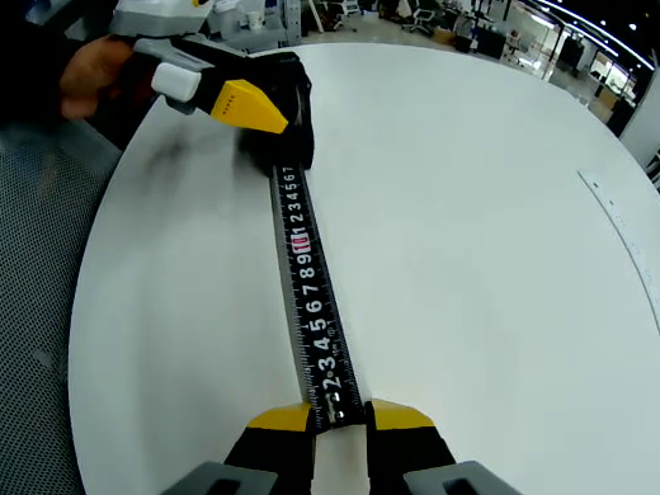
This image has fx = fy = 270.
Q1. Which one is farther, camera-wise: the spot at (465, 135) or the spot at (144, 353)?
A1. the spot at (465, 135)

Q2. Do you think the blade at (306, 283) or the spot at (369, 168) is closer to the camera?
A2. the blade at (306, 283)

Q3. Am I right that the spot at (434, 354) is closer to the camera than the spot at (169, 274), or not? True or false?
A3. true

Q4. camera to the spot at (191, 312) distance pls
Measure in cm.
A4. 14.4 centimetres

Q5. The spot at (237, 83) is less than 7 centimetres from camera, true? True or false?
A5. false

